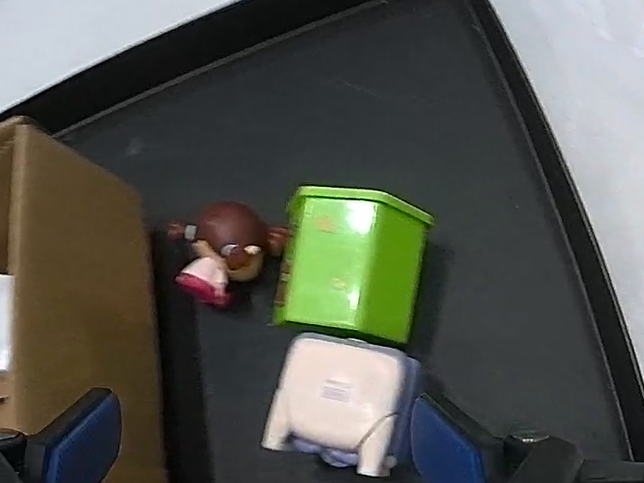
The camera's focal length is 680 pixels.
Q: To reach the box located at (x=74, y=260), does the small doll need to go left or right, judging by the image?
A: Left
Q: In this gripper camera view, is the green tin located at (x=354, y=264) narrow enough to fit between fingers that open to 0.02 meters?
A: No
Q: Does the small doll appear to the left or to the right of the green tin located at (x=354, y=264) in the frame?
A: Left
Q: With respect to the image's vertical axis, is the pale pouch displaced down or up from the tray located at (x=390, y=70)?
A: Down
Q: For the box located at (x=74, y=260), the stationary target, which direction must the pale pouch be moved horizontally in the image?
A: Left
